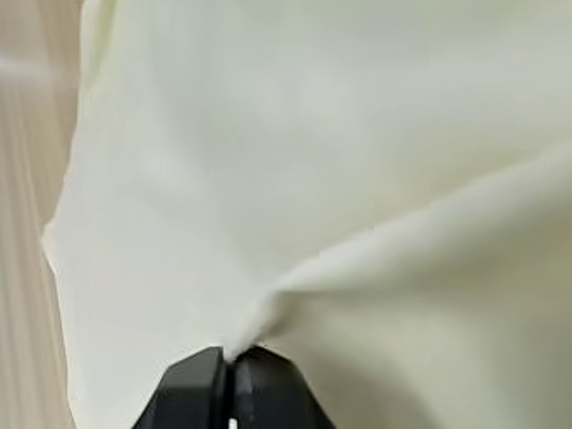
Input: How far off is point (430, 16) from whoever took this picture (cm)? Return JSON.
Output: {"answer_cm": 10.8}
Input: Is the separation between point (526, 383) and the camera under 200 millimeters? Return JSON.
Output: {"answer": true}
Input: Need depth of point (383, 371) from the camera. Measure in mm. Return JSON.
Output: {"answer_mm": 91}
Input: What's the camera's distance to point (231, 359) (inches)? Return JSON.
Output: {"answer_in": 3.2}
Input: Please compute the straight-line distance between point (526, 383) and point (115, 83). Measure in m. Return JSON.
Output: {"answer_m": 0.208}
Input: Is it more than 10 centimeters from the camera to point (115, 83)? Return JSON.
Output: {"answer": true}
